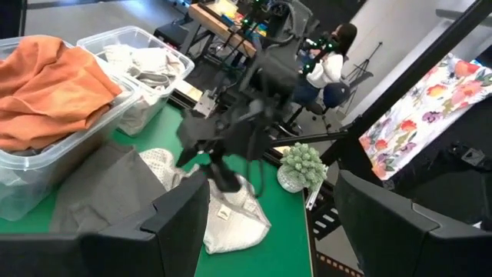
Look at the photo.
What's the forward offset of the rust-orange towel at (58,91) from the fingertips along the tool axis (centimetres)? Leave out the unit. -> 25
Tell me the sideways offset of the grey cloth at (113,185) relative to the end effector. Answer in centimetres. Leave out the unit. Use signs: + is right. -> -26
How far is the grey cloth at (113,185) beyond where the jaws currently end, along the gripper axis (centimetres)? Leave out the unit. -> 30
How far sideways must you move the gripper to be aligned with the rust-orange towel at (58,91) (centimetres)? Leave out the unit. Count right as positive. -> -28
